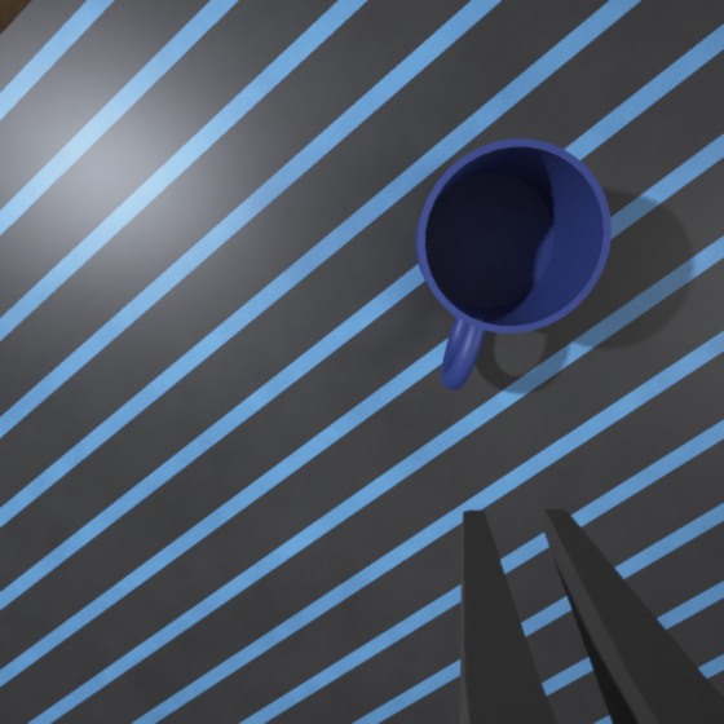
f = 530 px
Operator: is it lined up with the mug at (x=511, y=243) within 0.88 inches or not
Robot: No
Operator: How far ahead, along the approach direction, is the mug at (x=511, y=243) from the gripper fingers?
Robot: 7.4 inches
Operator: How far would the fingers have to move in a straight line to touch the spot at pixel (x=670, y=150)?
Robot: 9.5 inches
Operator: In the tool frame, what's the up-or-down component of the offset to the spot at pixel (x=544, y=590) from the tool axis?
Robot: Down: 7.2 inches
